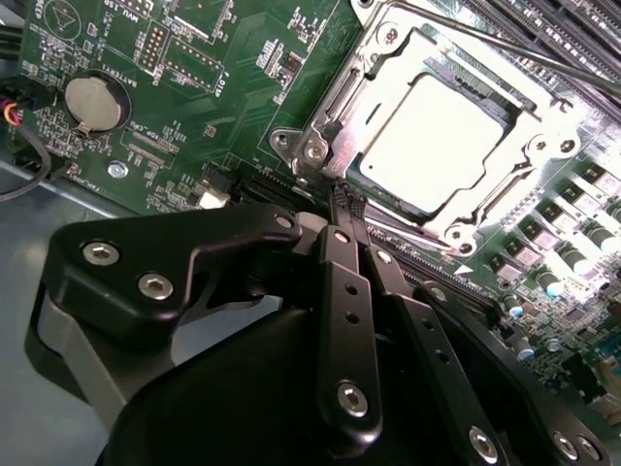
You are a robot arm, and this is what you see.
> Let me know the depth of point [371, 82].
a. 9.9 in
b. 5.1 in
b
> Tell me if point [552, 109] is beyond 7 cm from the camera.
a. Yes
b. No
a
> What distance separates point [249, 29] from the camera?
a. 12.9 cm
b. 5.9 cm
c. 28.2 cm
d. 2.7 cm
a
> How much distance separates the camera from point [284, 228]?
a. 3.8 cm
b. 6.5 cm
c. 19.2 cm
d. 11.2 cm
d
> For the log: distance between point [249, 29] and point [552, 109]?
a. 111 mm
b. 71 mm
a
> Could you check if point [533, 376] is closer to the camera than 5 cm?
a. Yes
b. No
b
